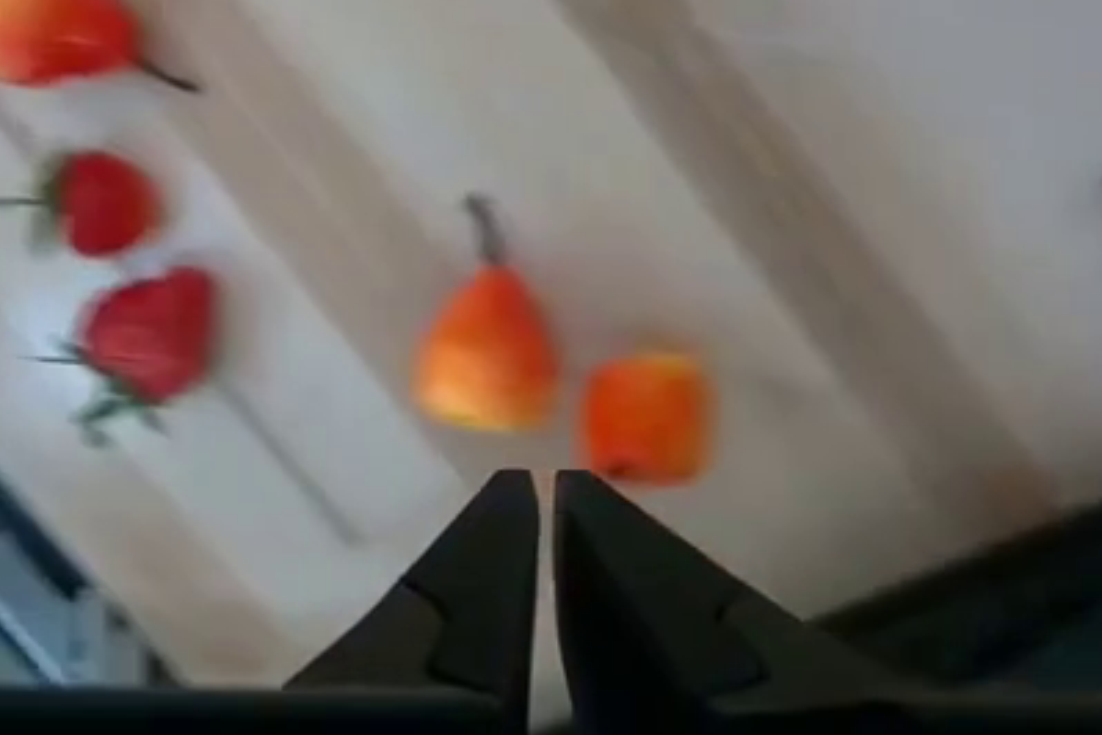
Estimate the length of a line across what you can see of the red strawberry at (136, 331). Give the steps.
True size: about 3.0 cm
Edges: (121, 286), (160, 404)
Size in pixels = sqrt((160 - 121)^2 + (404 - 286)^2) = 124 px
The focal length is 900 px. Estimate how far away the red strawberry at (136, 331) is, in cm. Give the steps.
Distance = focal length * true size / size in pixels = 900 * 3.0 / 124 = 21.8 cm
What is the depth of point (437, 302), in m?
0.213
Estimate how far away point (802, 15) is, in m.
0.164
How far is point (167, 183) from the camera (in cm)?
22.5
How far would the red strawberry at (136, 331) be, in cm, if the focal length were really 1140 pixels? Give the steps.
Distance = focal length * true size / size in pixels = 1140 * 3.0 / 124 = 27.6 cm
